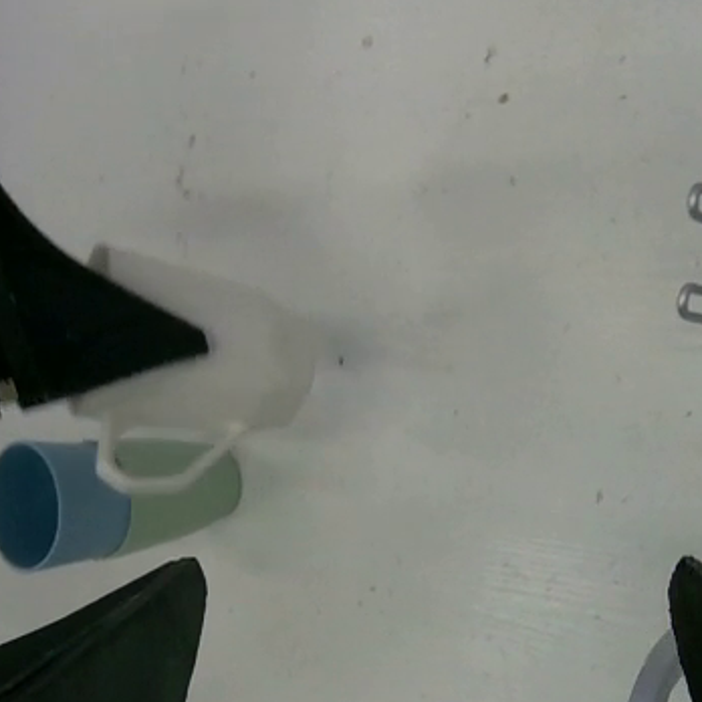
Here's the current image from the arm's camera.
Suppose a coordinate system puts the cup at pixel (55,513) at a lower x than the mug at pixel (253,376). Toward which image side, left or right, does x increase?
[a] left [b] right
[b] right

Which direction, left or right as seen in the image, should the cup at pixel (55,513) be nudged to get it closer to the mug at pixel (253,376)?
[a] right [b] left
[a] right

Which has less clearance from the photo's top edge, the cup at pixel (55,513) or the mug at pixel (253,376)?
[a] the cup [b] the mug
[b] the mug

